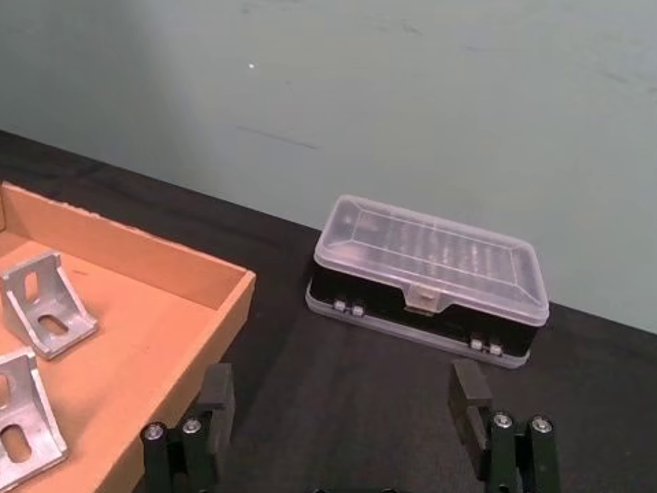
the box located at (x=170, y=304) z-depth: 36 centimeters
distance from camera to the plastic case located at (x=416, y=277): 35 centimeters
